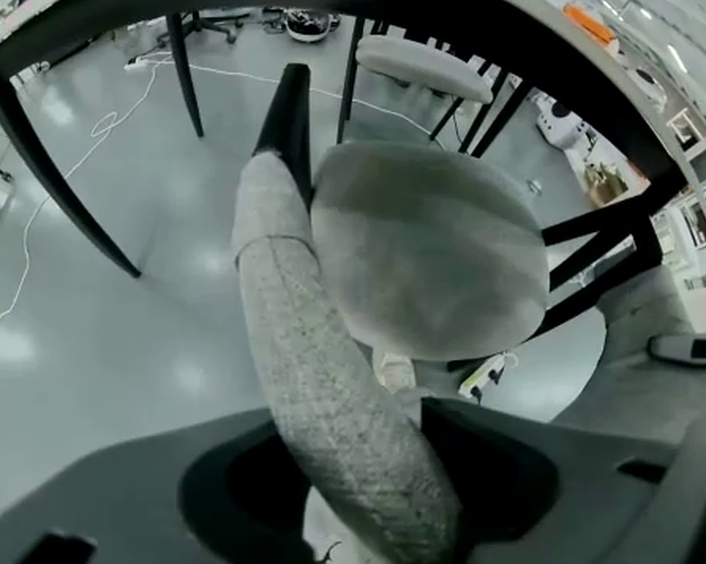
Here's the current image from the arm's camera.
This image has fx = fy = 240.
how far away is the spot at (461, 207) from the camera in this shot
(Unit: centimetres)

33.8 cm.

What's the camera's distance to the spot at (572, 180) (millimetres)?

1260 mm.

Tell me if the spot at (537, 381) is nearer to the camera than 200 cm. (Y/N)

Y.

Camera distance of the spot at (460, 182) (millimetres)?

352 mm.

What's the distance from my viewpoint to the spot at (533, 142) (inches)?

50.8 in.

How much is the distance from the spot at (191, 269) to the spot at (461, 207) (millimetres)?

769 mm.

